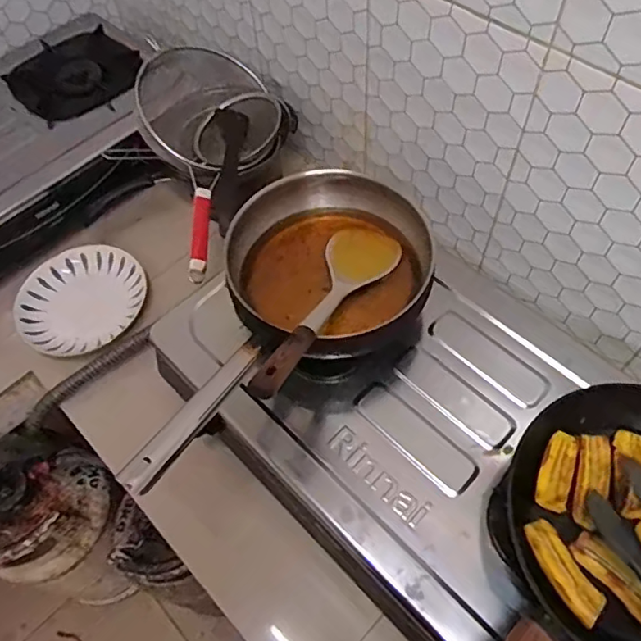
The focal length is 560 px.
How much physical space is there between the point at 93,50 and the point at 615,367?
1.100 m

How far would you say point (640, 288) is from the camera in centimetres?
68.4

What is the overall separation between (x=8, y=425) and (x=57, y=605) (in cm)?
76.9

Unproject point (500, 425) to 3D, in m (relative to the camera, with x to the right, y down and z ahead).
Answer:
(0.212, 0.123, 0.659)

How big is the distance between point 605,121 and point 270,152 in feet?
1.685

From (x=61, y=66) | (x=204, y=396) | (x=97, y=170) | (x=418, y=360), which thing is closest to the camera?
(x=204, y=396)

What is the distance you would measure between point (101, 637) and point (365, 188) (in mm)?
1326

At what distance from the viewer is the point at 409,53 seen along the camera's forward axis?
0.721 metres

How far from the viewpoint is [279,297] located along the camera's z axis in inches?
31.31

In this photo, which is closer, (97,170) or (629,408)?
(629,408)

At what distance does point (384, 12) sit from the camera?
2.297 ft

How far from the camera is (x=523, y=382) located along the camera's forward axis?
686 millimetres

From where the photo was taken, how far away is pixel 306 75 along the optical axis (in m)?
0.905

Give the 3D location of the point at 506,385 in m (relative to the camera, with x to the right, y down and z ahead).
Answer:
(0.229, 0.080, 0.690)

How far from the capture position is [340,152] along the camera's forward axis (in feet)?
3.220

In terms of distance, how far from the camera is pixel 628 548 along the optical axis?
533 mm

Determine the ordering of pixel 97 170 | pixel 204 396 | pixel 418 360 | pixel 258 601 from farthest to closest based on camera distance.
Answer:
pixel 97 170
pixel 258 601
pixel 418 360
pixel 204 396

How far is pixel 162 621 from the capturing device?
1411 millimetres

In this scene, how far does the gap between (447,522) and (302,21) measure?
2.362 feet

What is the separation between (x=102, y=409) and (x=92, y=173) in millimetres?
407

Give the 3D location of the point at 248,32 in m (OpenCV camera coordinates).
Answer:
(-0.127, -0.510, 0.978)

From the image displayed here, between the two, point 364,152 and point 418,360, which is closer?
point 418,360

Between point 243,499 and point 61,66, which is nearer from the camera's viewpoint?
point 243,499
